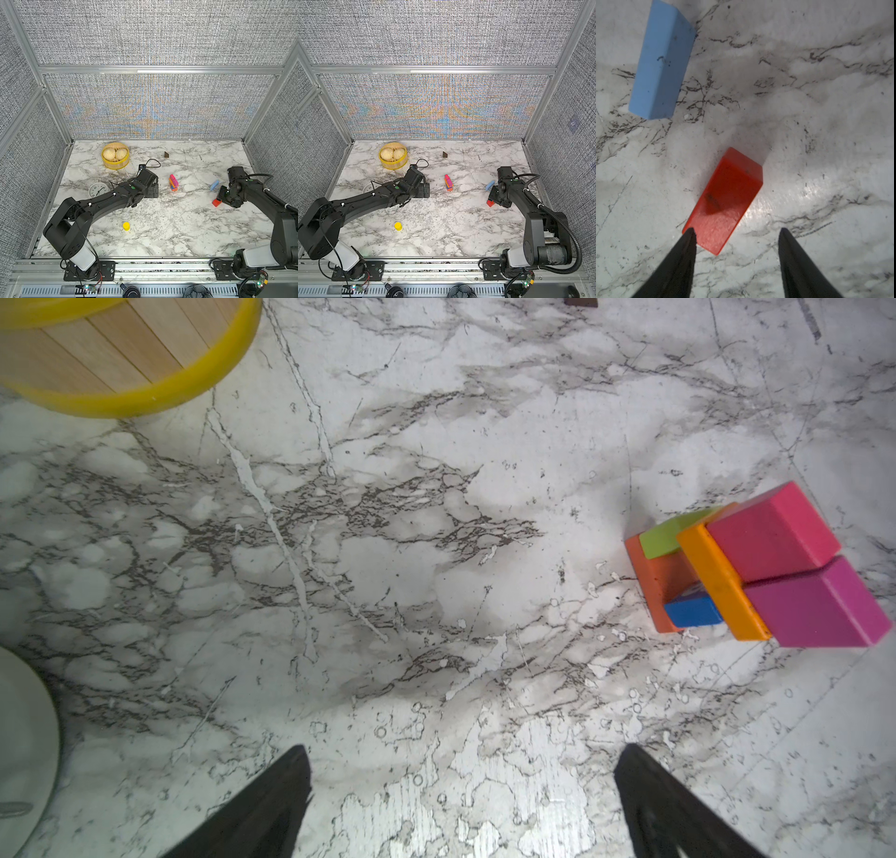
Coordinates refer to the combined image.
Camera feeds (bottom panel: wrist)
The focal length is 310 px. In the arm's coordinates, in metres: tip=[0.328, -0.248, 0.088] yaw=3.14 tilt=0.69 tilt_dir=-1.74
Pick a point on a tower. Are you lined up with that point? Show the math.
Tower: pixel (757, 569)
Where the gripper would land, going straight down: (437, 715)
Gap right in the picture ≈ 0.133 m
Gap up in the picture ≈ 0.064 m
Picture right, in the arm's axes = (cos(yaw), sin(yaw)) = (cos(3.14), sin(3.14)) = (-1.000, 0.002)
Picture up, in the arm's axes = (-sin(yaw), cos(yaw)) = (-0.002, -1.000)
Move = gap right × picture right + gap up × picture up = 0.133 × (-1.000, 0.002) + 0.064 × (-0.002, -1.000) = (-0.133, -0.064) m
Goal = tip + move = (0.328, -0.248) + (-0.133, -0.064) = (0.195, -0.312) m
Distance to move = √((-0.133)² + (-0.064)²) = 0.148 m
Lined up (within 0.02 m)? 0.148 ≥ 0.02, so no
